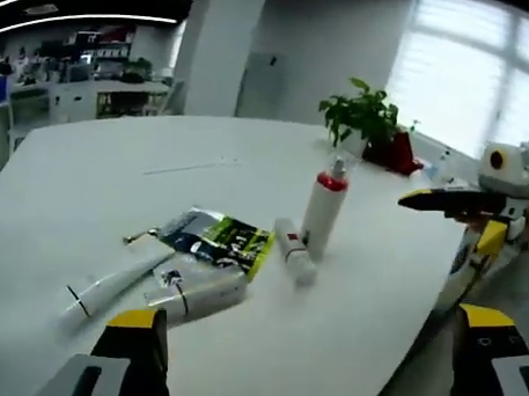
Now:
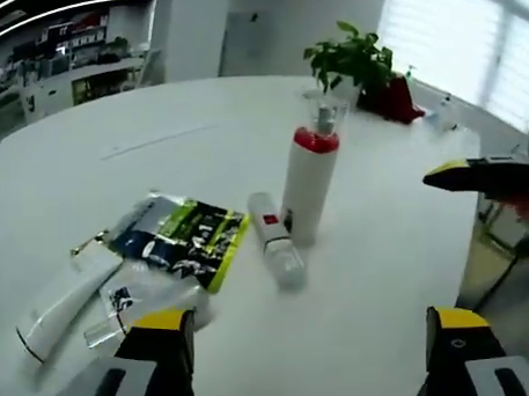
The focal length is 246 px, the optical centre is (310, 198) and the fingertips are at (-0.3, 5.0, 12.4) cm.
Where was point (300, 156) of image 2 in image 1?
[319, 192]
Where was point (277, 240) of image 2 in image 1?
[298, 251]
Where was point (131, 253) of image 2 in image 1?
[181, 247]
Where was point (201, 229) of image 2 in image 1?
[238, 239]
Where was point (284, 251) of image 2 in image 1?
[303, 258]
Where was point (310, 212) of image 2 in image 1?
[322, 235]
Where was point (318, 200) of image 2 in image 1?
[329, 227]
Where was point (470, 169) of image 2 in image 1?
[432, 195]
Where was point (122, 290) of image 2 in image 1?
[173, 271]
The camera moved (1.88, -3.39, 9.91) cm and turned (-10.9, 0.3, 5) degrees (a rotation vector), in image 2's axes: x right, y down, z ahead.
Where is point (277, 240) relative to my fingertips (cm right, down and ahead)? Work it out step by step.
Match in image 1: (298, 251)
Lens distortion: small
With the camera's turn undone = (298, 251) rotated by (10.9, -0.3, -5) degrees = (300, 204)
Shift in y = 204 - 240 = -36 px
Pixels from centre = 204 - 198 = 6 px
Depth = (focal length * move down - pixels from centre * move ahead) / shift = (246 * (-3.39) - 6 * 9.91) / (-36) = (-833.94 - 59.46) / (-36) = -893.4 / (-36) = 24.8 cm
Right of the camera = (x - centre x) * depth / focal length = (277 - 310) * 24.8 / 246 = -3.3 cm
Down from the camera = (y - centre y) * depth / focal length = (240 - 198) * 24.8 / 246 = 4.2 cm
From the fingertips = (right, down, depth) - fingertips = (-3.3, 4.2, 24.8) - (-0.3, 5.0, 12.4) = (-3.0, -0.8, 12.4) cm
Between the fingers? no
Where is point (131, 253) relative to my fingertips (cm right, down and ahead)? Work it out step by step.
Match in image 1: (181, 247)
Lens distortion: too large to triangulate
Estimated depth ≈ 21.2 cm
Right of the camera ≈ -19.6 cm
Down from the camera ≈ 5.9 cm
From the fingertips = (right, down, depth) - fingertips = (-19.6, 5.9, 21.2) - (-0.3, 5.0, 12.4) = (-19.3, 0.9, 8.8) cm
Between the fingers? no
